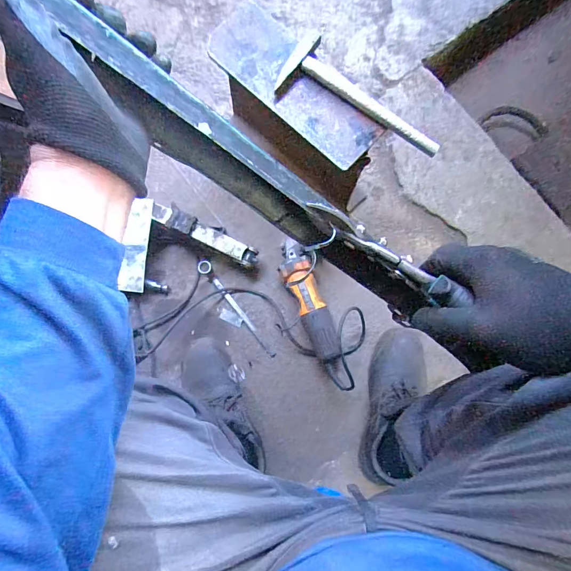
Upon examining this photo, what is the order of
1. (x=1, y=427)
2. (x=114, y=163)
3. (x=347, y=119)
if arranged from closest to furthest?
(x=1, y=427), (x=114, y=163), (x=347, y=119)

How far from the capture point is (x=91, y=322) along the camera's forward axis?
22.6 cm

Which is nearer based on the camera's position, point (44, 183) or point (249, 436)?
point (44, 183)

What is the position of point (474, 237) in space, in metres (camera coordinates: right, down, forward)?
(0.429, -0.107, 0.836)

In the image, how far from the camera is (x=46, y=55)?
0.211 meters

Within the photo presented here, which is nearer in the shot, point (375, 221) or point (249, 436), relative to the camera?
point (249, 436)

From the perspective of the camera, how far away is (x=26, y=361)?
7.66 inches

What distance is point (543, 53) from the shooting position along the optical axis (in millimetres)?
994

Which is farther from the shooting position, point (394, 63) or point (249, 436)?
point (394, 63)

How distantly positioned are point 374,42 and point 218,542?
3.386 feet

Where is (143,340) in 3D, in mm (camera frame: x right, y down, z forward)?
(-296, 115, 736)

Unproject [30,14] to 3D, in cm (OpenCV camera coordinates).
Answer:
(-14.7, -15.6, 21.1)

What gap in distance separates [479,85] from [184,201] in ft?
3.029

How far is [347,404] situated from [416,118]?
0.675m

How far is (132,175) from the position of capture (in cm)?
26.0

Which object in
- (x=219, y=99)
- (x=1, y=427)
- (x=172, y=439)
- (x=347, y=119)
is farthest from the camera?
(x=219, y=99)

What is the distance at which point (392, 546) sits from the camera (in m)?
0.295

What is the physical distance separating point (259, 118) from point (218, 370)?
0.544 meters

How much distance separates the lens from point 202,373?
27.48 inches

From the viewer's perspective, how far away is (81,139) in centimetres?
23.0

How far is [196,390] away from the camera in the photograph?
2.256 feet

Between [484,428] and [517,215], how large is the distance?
0.619 metres

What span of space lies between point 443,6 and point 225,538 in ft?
3.825
